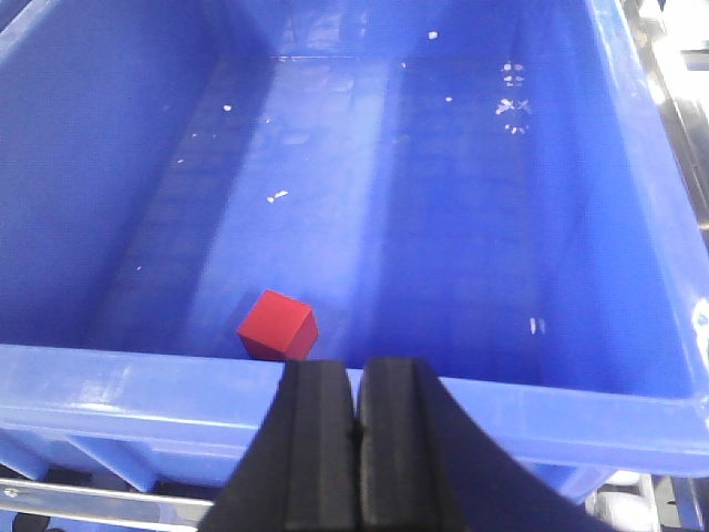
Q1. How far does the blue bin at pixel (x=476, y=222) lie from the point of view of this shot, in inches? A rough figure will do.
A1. 17 in

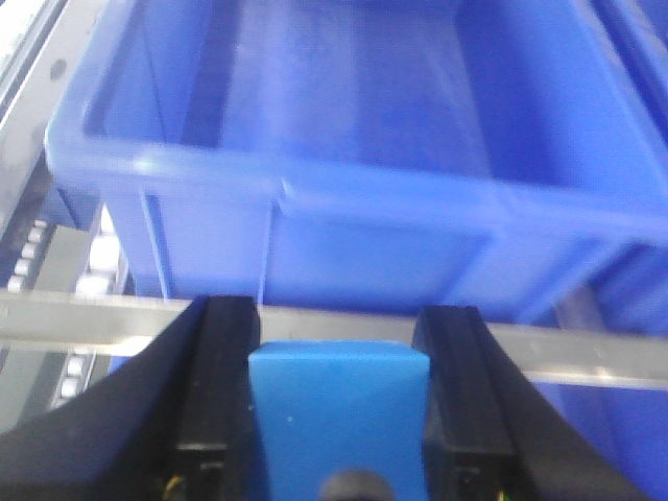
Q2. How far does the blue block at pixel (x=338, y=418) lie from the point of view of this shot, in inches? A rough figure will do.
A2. 4 in

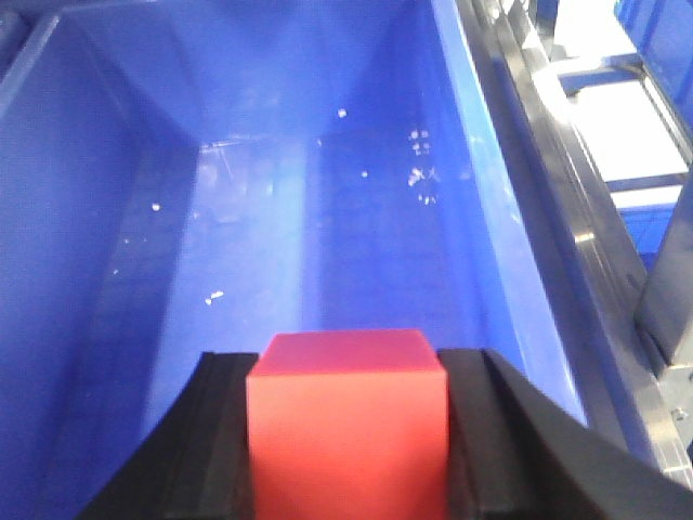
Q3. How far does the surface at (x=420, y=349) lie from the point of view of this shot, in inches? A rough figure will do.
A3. 4 in

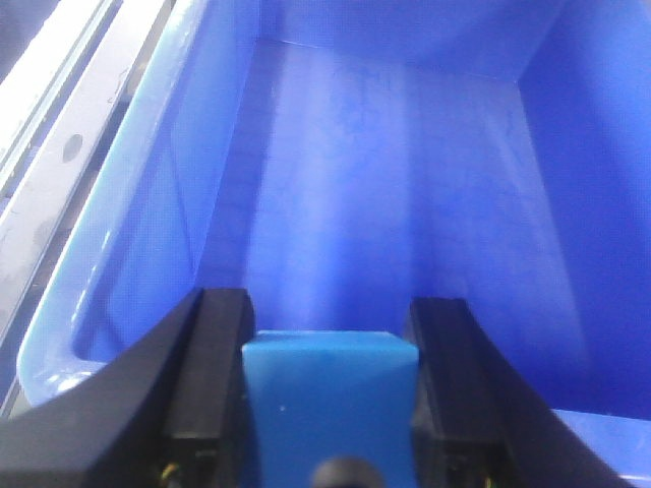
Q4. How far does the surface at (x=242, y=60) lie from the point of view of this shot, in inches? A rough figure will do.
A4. 19 in

